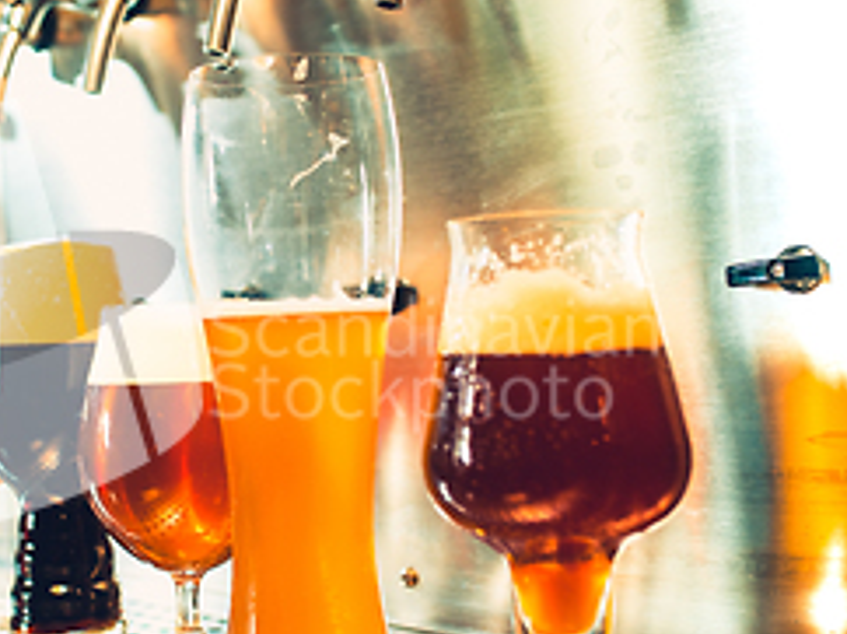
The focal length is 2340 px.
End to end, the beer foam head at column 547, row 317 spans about 6.7cm.
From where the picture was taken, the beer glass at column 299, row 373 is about 81.2cm away.
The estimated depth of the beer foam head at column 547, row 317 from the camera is 74.5cm.
